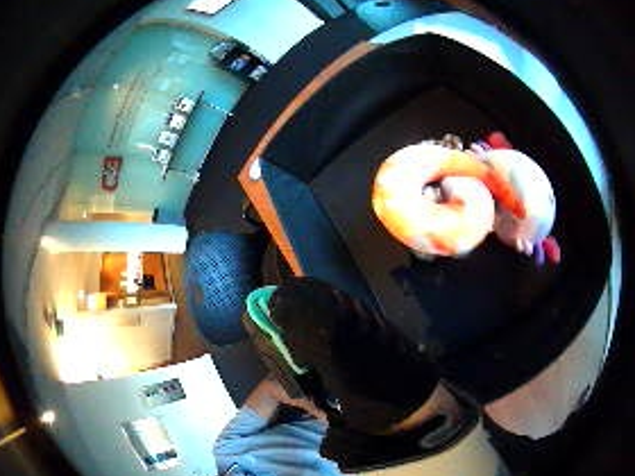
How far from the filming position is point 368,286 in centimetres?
26.4

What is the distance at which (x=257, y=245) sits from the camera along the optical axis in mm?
726

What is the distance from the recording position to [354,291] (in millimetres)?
229

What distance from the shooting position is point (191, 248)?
1.866 ft

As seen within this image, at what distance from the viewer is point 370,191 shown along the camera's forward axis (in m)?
0.282

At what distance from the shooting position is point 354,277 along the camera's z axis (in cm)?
25.3

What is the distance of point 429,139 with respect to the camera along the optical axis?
0.229 m

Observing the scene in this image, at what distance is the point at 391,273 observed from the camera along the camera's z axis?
247mm
